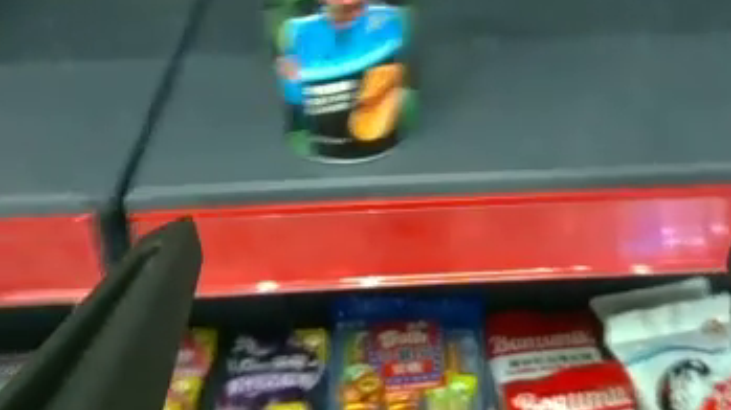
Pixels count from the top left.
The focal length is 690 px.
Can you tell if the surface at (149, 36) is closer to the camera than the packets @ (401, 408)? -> Yes.
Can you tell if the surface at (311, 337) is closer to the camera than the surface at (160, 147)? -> No.
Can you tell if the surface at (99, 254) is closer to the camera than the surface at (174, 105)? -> Yes.
